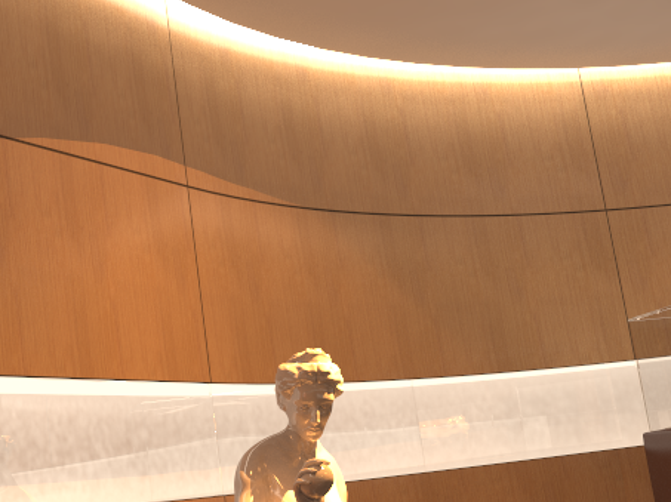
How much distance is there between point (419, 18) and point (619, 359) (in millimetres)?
2003

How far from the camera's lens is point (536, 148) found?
21.5 ft

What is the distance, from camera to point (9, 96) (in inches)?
160

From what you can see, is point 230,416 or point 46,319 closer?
point 46,319

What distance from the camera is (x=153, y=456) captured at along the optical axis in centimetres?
439

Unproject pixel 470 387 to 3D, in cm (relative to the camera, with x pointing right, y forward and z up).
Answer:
(61, 603, -61)

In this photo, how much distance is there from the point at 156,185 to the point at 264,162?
0.80 metres

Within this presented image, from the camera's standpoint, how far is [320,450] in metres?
4.11

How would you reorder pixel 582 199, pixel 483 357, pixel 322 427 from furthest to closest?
pixel 582 199 → pixel 483 357 → pixel 322 427

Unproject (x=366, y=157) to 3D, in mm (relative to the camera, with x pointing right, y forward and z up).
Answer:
(139, 5960, 424)

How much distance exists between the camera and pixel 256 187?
211 inches

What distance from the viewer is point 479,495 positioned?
19.4ft

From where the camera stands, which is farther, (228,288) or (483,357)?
(483,357)

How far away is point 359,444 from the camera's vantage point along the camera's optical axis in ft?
18.1

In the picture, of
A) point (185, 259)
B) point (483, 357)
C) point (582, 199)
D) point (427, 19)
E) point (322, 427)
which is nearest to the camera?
point (322, 427)

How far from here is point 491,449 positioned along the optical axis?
6.01 m

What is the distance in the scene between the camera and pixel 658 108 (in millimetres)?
6797

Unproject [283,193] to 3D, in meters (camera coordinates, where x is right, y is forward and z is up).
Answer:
(-0.22, 5.50, 0.24)

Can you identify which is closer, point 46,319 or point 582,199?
point 46,319

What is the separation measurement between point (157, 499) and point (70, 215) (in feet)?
3.24

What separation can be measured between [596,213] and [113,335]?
3.07 meters

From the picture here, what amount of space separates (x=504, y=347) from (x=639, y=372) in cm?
61

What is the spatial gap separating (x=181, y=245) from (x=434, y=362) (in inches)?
62.6
